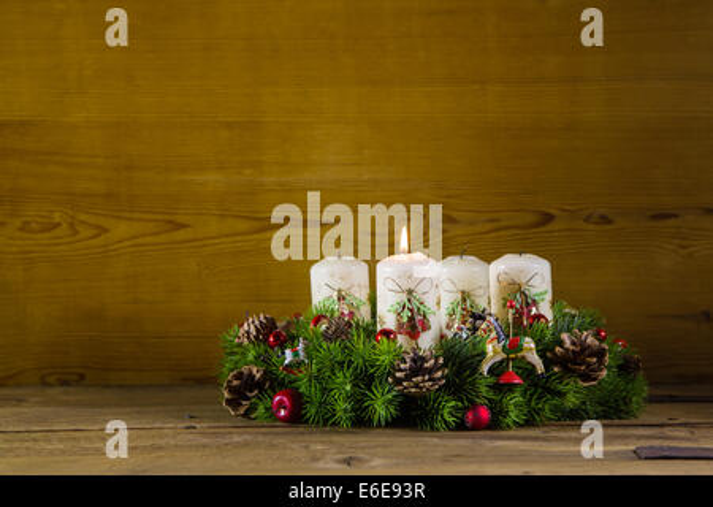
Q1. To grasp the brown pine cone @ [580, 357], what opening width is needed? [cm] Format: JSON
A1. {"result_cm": 5.2}

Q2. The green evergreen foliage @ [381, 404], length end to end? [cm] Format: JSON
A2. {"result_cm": 40.3}

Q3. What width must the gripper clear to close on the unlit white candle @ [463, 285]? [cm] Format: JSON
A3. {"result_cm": 5.4}

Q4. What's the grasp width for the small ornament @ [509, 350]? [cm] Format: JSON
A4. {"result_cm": 5.5}

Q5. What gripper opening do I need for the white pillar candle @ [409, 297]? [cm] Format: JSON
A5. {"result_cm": 5.8}

